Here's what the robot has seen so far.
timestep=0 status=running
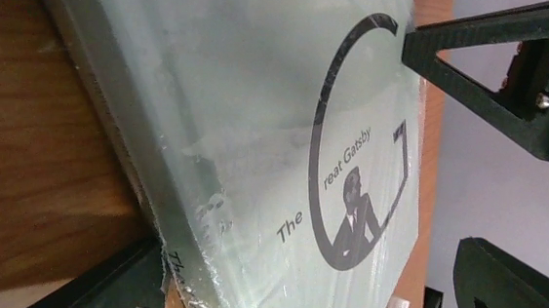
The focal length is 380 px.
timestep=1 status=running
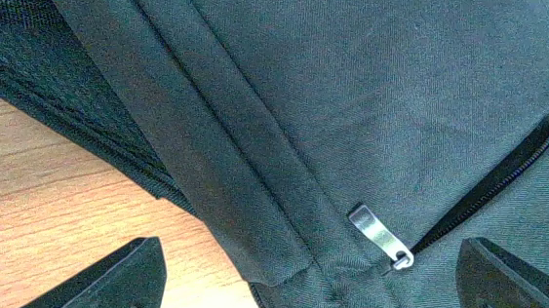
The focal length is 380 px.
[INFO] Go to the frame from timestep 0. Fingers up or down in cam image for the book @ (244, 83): up
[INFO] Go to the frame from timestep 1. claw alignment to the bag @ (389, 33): right 0.03 meters, then up 0.04 meters
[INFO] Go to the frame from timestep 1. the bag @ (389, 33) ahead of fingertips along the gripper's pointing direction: 0.08 meters
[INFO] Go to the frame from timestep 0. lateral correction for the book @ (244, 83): left
